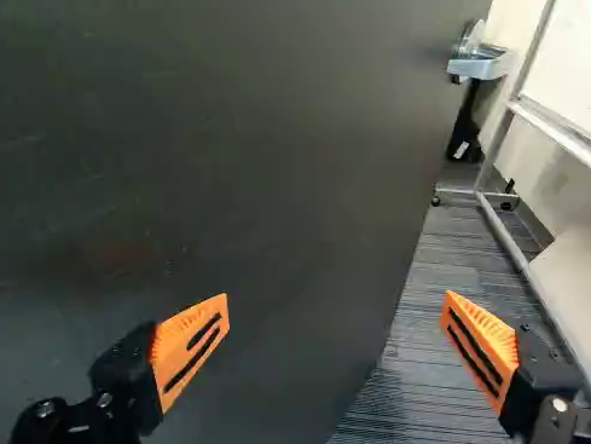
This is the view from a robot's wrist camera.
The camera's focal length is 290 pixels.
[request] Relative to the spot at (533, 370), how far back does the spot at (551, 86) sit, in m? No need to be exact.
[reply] 1.07
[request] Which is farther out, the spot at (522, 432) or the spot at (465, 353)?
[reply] spot at (465, 353)
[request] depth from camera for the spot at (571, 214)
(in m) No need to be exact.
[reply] 1.31
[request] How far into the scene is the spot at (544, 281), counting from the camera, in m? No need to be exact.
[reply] 1.20
